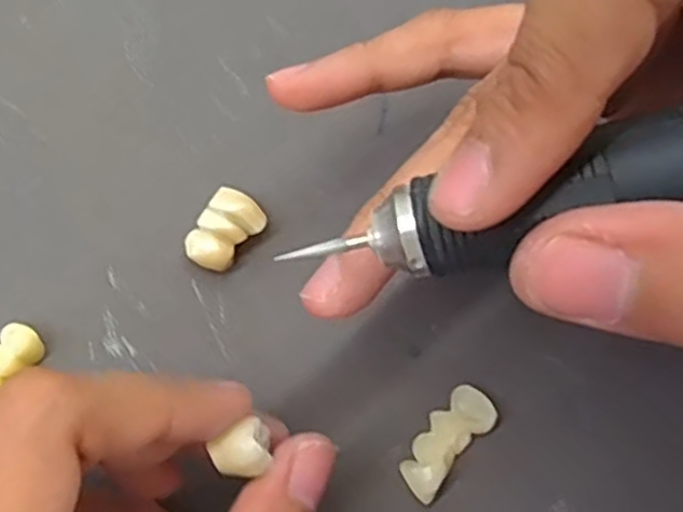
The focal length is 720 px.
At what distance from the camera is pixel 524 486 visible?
181mm

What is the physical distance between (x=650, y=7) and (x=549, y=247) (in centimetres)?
3.2

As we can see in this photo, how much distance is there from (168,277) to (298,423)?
46 mm

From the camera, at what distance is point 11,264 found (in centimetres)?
16.9

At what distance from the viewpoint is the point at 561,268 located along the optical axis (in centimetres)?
10.5

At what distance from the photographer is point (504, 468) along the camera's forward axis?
0.182m

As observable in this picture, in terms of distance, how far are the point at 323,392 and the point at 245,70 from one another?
3.33 inches

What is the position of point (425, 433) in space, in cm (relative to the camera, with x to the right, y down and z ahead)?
(1.9, 4.2, 17.6)

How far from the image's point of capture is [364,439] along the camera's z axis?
0.175 metres

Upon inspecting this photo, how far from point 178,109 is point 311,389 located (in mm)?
79

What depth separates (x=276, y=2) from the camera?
0.191m

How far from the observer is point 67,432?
104 millimetres

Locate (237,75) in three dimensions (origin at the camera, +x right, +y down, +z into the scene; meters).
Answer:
(-0.028, -0.047, 0.186)

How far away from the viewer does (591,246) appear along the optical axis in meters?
0.104

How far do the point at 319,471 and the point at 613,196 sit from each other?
2.89 inches

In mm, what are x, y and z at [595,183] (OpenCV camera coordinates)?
(35, -10, 108)

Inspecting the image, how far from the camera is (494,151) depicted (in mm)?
103

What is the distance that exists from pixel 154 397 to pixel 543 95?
0.076m
